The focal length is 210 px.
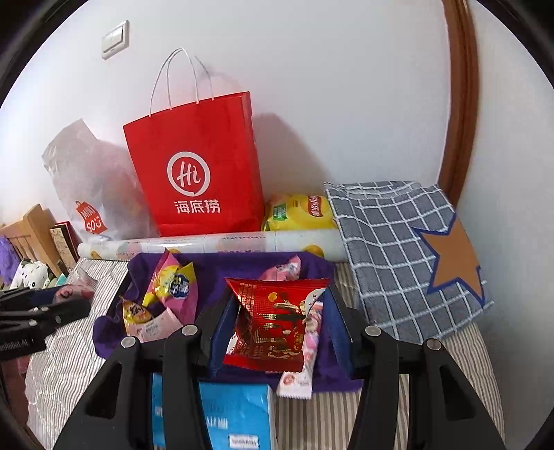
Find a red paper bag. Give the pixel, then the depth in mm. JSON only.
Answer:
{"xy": [197, 166], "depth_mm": 317}

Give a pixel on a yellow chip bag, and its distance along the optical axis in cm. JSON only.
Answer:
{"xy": [298, 211], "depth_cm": 41.8}

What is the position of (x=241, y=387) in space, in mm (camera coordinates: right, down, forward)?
(-38, 147, 165)

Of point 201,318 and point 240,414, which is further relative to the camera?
point 240,414

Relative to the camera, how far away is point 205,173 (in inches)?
12.75

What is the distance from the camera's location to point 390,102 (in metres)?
0.34

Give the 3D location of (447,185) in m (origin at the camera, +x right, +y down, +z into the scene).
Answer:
(0.422, -0.127, 0.411)

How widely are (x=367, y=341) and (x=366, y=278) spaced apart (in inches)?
8.16

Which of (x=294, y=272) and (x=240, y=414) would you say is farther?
(x=294, y=272)

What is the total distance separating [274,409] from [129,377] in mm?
209

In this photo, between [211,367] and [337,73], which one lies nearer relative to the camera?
[211,367]

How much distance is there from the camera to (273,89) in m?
0.34

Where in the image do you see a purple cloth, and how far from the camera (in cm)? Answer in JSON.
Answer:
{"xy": [225, 270], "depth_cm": 35.0}

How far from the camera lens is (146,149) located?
11.46 inches

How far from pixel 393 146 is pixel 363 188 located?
135 mm

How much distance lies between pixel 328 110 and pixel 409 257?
0.31m

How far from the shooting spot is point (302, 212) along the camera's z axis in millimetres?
417

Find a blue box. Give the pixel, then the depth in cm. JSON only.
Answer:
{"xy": [235, 415], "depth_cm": 13.9}

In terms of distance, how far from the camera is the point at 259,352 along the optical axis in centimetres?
10.2

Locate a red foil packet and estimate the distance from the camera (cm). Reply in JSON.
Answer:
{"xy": [274, 322], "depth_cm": 10.1}

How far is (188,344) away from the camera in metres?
0.07

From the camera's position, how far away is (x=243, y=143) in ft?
0.94

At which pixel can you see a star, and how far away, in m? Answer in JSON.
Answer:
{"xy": [456, 258], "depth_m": 0.280}
